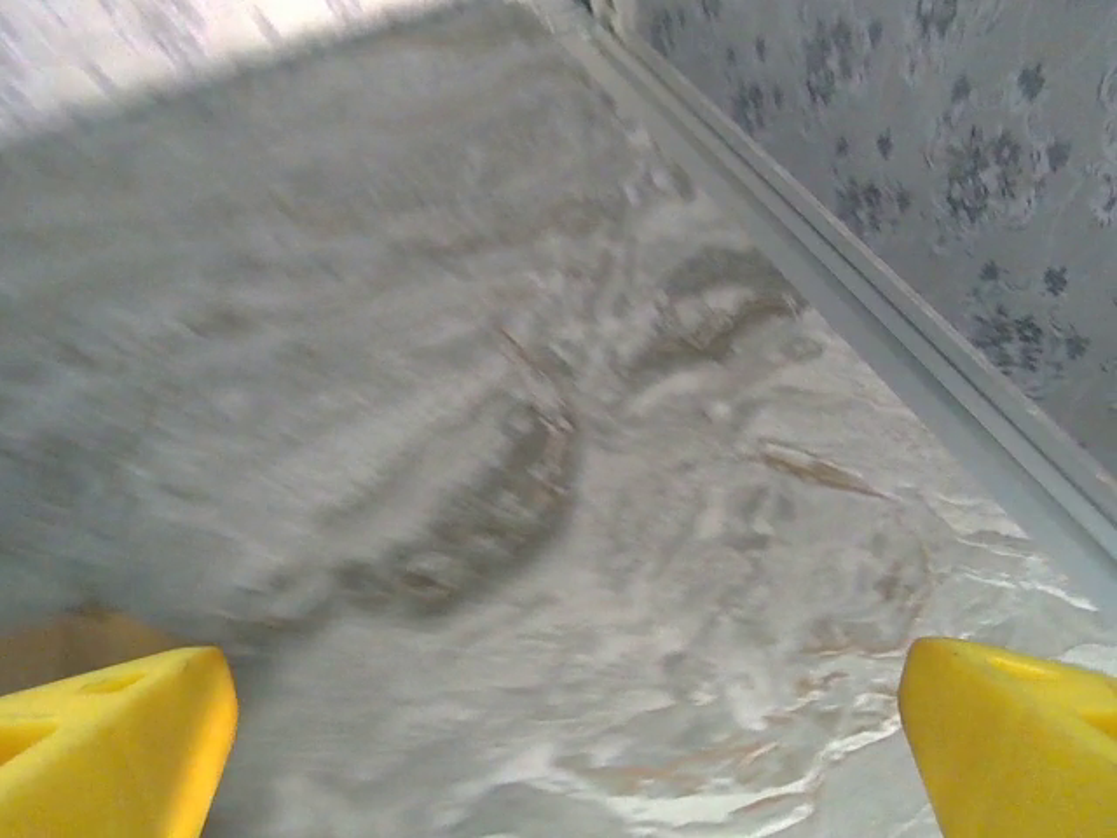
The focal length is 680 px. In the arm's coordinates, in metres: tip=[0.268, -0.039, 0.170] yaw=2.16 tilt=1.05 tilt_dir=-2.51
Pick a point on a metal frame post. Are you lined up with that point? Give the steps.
Metal frame post: pixel (838, 280)
Spot straight below the gripper: (611, 797)
Gap right in the picture: about 0.137 m
Gap up in the picture: about 0.245 m
Picture right, in the arm's axes = (cos(yaw), sin(yaw)) = (cos(2.16), sin(2.16)) = (-0.556, 0.831)
Picture up, in the arm's axes = (-sin(yaw), cos(yaw)) = (-0.831, -0.556)
Move = gap right * picture right + gap up * picture up = 0.137 * (-0.556, 0.831) + 0.245 * (-0.831, -0.556) = (-0.280, -0.022) m
New position = tip + move = (0.268, -0.039) + (-0.280, -0.022) = (-0.012, -0.061) m
Distance to move = sqrt((-0.280)^2 + (-0.022)^2) = 0.281 m
Lined up (within 0.02 m)? 0.281 >= 0.02, so no
